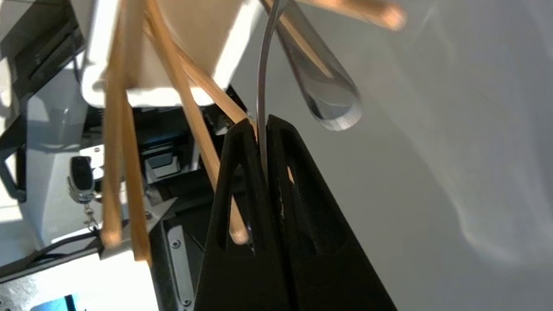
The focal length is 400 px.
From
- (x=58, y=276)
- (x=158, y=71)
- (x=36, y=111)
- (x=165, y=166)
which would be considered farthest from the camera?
(x=165, y=166)

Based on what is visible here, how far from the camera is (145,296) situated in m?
0.462

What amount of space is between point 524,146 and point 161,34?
0.175 m

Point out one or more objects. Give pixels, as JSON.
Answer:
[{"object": "fork", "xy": [267, 49]}]

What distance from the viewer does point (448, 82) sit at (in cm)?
16.9

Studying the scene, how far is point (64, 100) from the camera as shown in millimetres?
561

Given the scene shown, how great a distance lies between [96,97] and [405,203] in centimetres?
15.1

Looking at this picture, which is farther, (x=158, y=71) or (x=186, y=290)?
(x=186, y=290)

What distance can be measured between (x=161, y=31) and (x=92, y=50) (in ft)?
0.191

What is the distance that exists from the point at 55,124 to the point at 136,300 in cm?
31.1

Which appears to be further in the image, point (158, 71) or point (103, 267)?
point (103, 267)

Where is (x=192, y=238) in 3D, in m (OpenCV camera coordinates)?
(-0.099, 0.096, 0.458)

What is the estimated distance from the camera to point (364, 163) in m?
0.202

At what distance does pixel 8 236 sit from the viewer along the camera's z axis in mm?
1072

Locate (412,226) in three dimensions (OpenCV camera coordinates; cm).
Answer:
(5.9, 3.1, 18.6)

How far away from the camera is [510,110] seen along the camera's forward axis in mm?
153

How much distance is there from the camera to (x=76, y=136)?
2.028 ft

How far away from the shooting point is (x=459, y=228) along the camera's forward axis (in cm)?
17.1
